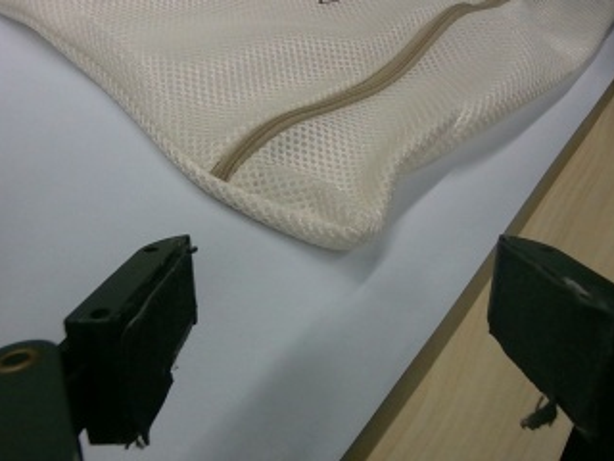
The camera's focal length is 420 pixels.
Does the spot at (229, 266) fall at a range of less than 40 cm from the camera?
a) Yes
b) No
a
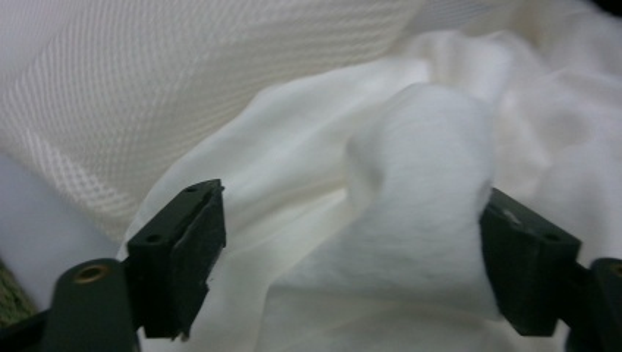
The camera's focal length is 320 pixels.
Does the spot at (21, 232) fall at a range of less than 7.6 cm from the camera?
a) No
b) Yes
a
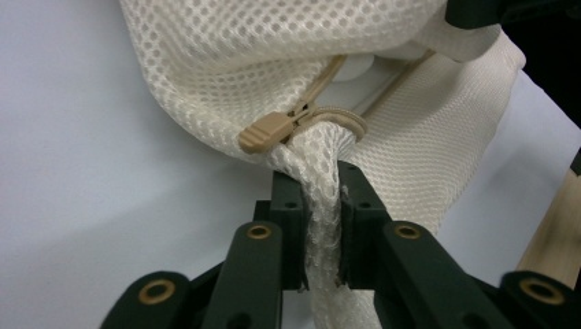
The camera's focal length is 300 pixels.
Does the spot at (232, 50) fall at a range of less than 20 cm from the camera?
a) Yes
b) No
a
